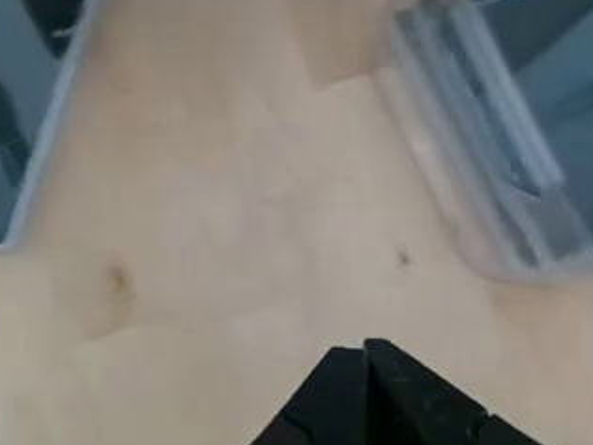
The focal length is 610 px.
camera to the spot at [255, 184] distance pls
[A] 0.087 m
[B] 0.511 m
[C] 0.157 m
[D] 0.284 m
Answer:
D
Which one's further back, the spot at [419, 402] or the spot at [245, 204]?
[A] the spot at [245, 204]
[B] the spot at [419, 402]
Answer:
A
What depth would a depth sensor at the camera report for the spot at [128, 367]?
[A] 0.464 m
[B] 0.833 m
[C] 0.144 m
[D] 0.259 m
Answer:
D
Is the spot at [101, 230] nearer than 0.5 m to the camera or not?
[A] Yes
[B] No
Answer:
A
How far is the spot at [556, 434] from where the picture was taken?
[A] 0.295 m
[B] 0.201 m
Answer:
A
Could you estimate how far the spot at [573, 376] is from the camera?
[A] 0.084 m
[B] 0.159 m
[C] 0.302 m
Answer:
C
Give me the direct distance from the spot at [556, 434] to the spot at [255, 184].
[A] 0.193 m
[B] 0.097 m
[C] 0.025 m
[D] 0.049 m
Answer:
A
